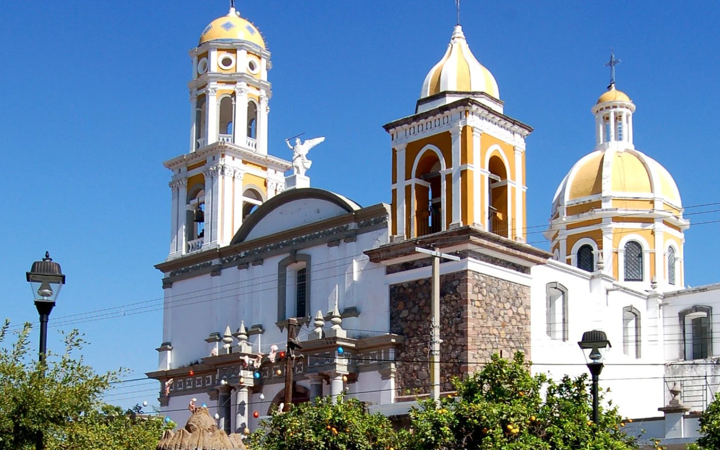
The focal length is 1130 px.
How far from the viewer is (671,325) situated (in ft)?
126

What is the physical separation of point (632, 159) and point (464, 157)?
16.5 m

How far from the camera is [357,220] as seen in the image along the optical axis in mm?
32380

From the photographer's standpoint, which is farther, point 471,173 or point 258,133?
point 258,133

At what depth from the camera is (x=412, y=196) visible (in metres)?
31.3

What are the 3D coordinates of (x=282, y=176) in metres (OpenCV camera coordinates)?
(-2.75, -1.71, 40.16)

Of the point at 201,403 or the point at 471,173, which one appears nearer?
the point at 471,173

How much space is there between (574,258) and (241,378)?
16418mm

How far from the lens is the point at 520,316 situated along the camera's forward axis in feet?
100

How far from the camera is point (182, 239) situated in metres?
38.8

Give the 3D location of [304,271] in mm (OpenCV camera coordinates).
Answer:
(-1670, 1390, 34091)

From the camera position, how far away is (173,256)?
1521 inches

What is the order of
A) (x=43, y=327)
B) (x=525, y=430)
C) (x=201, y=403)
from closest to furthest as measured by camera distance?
(x=43, y=327), (x=525, y=430), (x=201, y=403)

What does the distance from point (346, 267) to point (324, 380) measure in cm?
328

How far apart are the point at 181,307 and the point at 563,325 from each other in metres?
12.8

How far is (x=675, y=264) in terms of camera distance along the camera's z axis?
44020 mm

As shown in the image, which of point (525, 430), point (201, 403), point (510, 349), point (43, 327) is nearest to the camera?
point (43, 327)

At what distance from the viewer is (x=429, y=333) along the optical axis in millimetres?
28092

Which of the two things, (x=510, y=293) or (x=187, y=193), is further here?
(x=187, y=193)

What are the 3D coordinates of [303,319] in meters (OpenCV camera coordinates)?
(-1.67, 2.76, 33.14)

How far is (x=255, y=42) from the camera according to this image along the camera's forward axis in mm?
39899

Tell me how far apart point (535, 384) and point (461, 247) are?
9.13 m

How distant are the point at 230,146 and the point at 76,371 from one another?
837 inches
